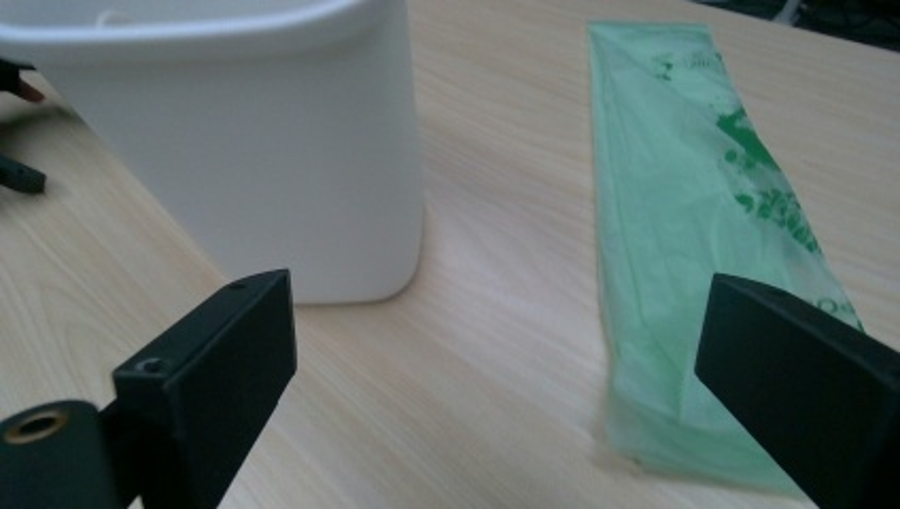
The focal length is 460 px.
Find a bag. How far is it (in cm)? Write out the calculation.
Pixel: (701, 223)
Endpoints: (597, 265), (822, 255)
Size in pixels = √((822 − 597)² + (265 − 255)²) = 225 px
Real size ≈ 12.0 cm
Distance from the camera = focal length × real size ÷ size in pixels = 460 × 12.0 ÷ 225 = 24.5 cm
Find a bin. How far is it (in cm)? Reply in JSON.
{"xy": [245, 128], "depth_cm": 14.9}
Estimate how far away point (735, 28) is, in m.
0.40
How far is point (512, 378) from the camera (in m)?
0.22
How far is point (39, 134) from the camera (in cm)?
36.5
